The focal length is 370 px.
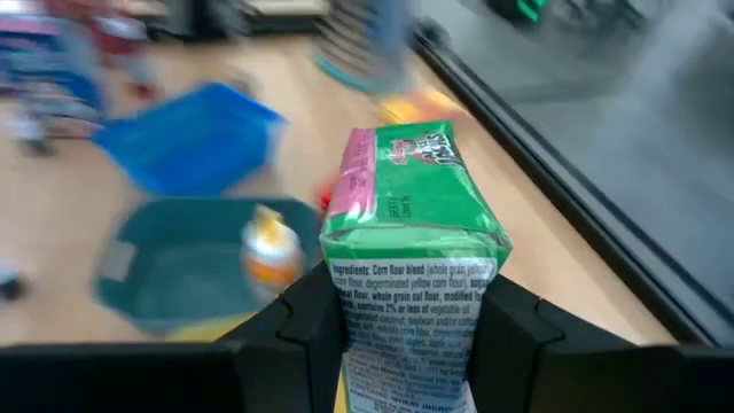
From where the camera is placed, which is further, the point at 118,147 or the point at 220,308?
the point at 118,147

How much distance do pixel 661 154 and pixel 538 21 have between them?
1.822 meters

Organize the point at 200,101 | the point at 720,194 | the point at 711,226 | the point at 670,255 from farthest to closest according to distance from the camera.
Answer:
the point at 720,194 > the point at 711,226 > the point at 670,255 > the point at 200,101

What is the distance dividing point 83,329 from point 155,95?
336 mm

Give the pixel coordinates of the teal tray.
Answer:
[172, 274]

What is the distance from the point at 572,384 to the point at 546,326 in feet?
0.043

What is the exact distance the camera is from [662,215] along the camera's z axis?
1.745 metres

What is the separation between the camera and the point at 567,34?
3242 millimetres

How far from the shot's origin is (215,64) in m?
0.582

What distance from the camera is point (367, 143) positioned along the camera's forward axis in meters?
0.116

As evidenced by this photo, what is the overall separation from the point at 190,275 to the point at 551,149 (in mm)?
2080

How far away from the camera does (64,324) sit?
287 mm

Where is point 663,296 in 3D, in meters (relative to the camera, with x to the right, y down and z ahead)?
(0.286, 0.088, 0.354)

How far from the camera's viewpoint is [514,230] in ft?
1.357

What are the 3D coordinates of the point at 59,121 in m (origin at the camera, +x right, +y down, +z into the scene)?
(-0.342, -0.094, 0.413)

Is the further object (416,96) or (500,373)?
(416,96)

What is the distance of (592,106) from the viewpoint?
95.08 inches

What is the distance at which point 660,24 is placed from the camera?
3507 mm
